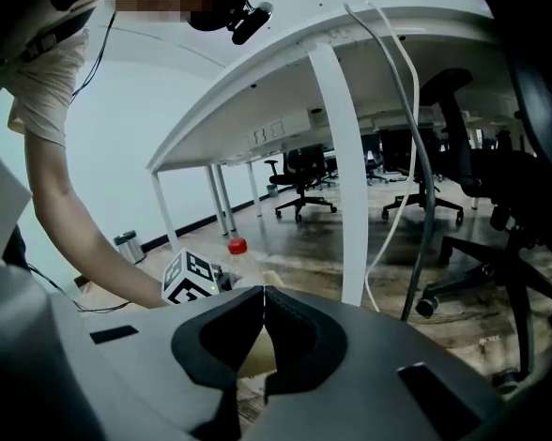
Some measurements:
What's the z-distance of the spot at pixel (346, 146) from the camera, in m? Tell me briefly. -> It's 0.220 m away.
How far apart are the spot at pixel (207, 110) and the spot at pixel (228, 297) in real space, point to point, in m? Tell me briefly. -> ~0.487 m
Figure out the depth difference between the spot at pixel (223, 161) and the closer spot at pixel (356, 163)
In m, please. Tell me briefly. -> It's 1.002 m deeper.
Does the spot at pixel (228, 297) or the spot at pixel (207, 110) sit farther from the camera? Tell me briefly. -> The spot at pixel (207, 110) is farther.
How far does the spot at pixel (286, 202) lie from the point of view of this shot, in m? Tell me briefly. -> Its depth is about 2.363 m.
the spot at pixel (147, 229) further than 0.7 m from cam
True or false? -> true
